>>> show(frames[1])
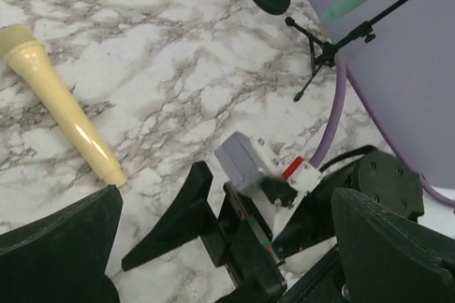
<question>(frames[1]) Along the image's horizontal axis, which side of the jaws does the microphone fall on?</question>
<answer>left</answer>
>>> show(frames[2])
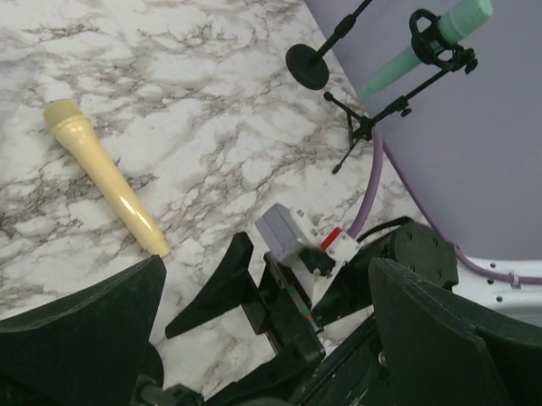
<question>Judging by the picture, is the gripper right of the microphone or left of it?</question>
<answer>right</answer>
